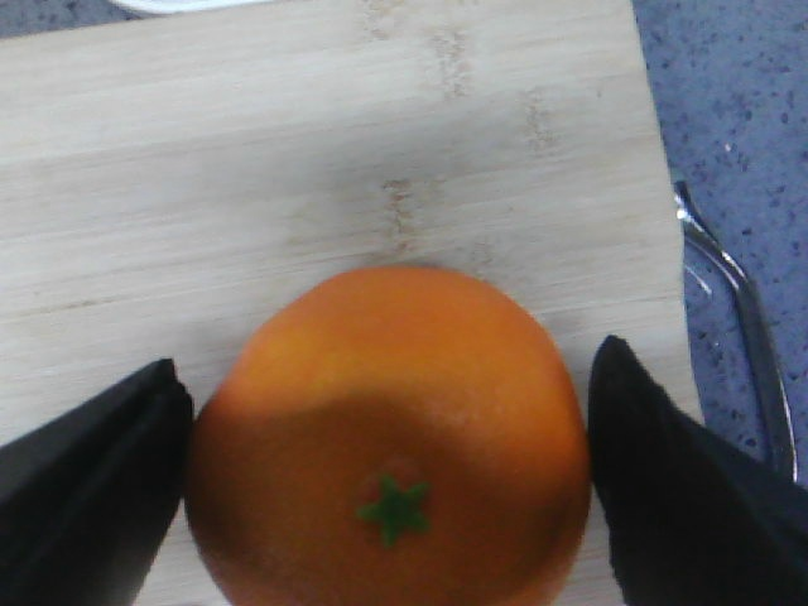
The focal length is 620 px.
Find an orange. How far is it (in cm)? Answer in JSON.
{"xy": [388, 447], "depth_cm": 9.4}
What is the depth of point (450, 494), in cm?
9.3
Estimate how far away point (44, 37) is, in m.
0.161
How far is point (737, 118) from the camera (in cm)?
18.1
